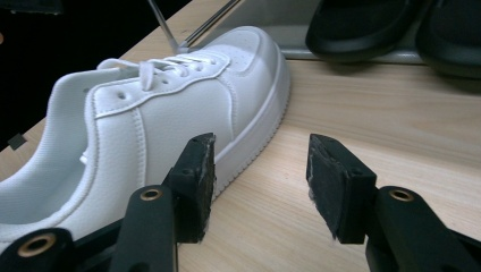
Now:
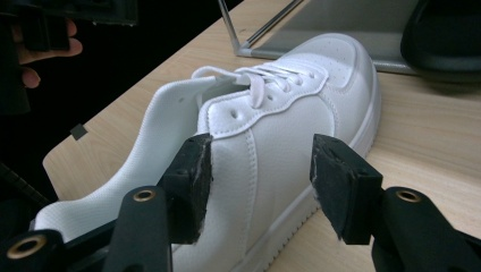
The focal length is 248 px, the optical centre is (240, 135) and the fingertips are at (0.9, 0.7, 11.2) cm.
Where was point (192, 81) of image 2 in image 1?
[94, 71]
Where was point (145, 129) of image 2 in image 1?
[50, 119]
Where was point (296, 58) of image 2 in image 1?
[207, 49]
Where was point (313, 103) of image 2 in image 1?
[211, 86]
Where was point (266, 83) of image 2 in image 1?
[164, 70]
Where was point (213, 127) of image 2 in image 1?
[99, 107]
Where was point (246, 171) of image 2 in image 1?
[134, 144]
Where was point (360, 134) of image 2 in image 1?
[262, 112]
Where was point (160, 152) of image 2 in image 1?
[72, 142]
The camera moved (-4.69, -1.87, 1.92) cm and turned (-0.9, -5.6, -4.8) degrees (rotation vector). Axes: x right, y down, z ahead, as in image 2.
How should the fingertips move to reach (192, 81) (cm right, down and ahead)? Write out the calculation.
Same point in image 1: (94, 71)
Lens distortion: small
With the camera's turn undone = (94, 71) rotated by (0.9, 5.6, 4.8) degrees = (130, 60)
Shift in x = 130 - 192 = -62 px
Pixels from centre = 130 - 240 = -110 px
Depth = (focal length * move right - pixels from centre * move ahead) / shift = (248 * (-4.69) - (-110) * 1.92) / (-62) = (-1163.12 - (-211.2)) / (-62) = -951.92 / (-62) = 15.4 cm
Right of the camera = (x - centre x) * depth / focal length = (192 - 240) * 15.4 / 248 = -3.0 cm
Down from the camera = (y - centre y) * depth / focal length = (81 - 135) * 15.4 / 248 = -3.4 cm
Offset = (right, down, depth) - fingertips = (-3.0, -3.4, 15.4) - (0.9, 0.7, 11.2) = (-3.9, -4.1, 4.2) cm
Between the fingers? no
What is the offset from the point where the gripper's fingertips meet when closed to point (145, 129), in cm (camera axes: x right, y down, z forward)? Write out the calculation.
Same point in image 1: (50, 119)
Lens distortion: small
With the camera's turn undone = (50, 119) rotated by (0.9, 5.6, 4.8) degrees = (88, 102)
Shift in x = 88 - 145 = -57 px
Pixels from centre = 88 - 240 = -152 px
Depth = (focal length * move right - pixels from centre * move ahead) / shift = (248 * (-4.69) - (-152) * 1.92) / (-57) = (-1163.12 - (-291.84)) / (-57) = -871.28 / (-57) = 15.3 cm
Right of the camera = (x - centre x) * depth / focal length = (145 - 240) * 15.3 / 248 = -5.9 cm
Down from the camera = (y - centre y) * depth / focal length = (129 - 135) * 15.3 / 248 = -0.4 cm
Offset = (right, down, depth) - fingertips = (-5.9, -0.4, 15.3) - (0.9, 0.7, 11.2) = (-6.8, -1.1, 4.1) cm
Between the fingers? no
